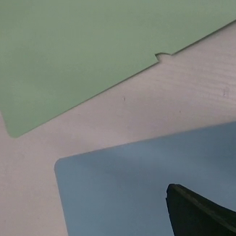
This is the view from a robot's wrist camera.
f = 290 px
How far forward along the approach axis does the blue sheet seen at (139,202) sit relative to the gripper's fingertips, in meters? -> 0.059 m
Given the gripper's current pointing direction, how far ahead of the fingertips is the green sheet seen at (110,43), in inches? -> 6.8 in
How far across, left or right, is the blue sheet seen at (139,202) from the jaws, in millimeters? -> Right: 55 mm
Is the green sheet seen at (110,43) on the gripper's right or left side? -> Right
